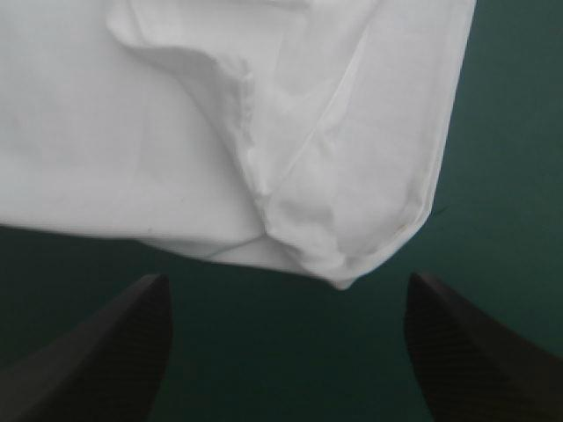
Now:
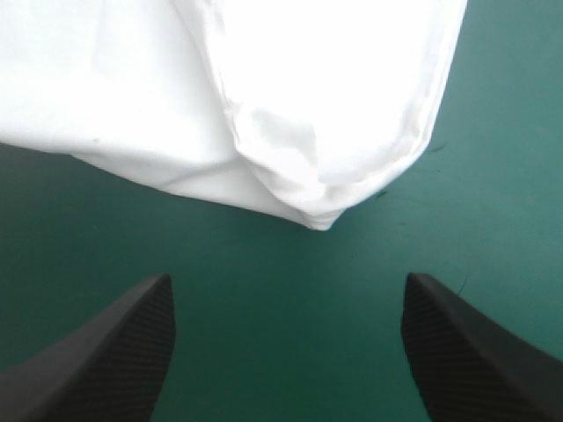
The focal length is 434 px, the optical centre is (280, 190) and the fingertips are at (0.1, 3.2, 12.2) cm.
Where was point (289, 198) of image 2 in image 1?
[314, 268]
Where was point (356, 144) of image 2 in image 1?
[368, 216]
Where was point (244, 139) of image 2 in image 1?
[273, 225]
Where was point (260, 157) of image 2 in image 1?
[288, 238]
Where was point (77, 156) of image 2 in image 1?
[135, 240]
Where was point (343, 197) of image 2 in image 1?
[360, 266]
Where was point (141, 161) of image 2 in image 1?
[187, 241]
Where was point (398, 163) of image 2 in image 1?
[405, 233]
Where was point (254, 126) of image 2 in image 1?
[281, 213]
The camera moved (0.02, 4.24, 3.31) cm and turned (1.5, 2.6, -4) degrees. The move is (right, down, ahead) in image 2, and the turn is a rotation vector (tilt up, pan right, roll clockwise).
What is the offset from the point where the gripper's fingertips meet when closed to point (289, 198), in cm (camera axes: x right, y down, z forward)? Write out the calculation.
Same point in image 1: (314, 268)
Lens distortion: small
With the camera's turn undone = (314, 268) rotated by (-1.5, -2.6, 4) degrees = (288, 281)
Shift in y = 281 − 198 = 83 px
Pixels from centre = 281 − 190 = 91 px
Depth = (focal length × move down − pixels from centre × move ahead) / shift = (434 × 4.24 − 91 × 3.31) / 83 = (1840.16 − 301.21) / 83 = 1538.95 / 83 = 18.5 cm
Right of the camera = (x − centre x) × depth / focal length = (289 − 280) × 18.5 / 434 = 0.4 cm
Down from the camera = (y − centre y) × depth / focal length = (198 − 190) × 18.5 / 434 = 0.3 cm
From the fingertips = (right, down, depth) − fingertips = (0.4, 0.3, 18.5) − (0.1, 3.2, 12.2) = (0.3, -2.9, 6.3) cm
Between the fingers? no
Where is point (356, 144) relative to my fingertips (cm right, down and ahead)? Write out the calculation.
Same point in image 1: (368, 216)
Lens distortion: small
With the camera's turn undone = (368, 216) rotated by (-1.5, -2.6, 4) degrees = (345, 233)
Shift in y = 233 − 144 = 89 px
Pixels from centre = 233 − 190 = 43 px
Depth = (focal length × move down − pixels from centre × move ahead) / shift = (434 × 4.24 − 43 × 3.31) / 89 = (1840.16 − 142.33) / 89 = 1697.83 / 89 = 19.1 cm
Right of the camera = (x − centre x) × depth / focal length = (356 − 280) × 19.1 / 434 = 3.3 cm
Down from the camera = (y − centre y) × depth / focal length = (144 − 190) × 19.1 / 434 = -2.0 cm
From the fingertips = (right, down, depth) − fingertips = (3.3, -2.0, 19.1) − (0.1, 3.2, 12.2) = (3.2, -5.2, 6.9) cm
Between the fingers? no
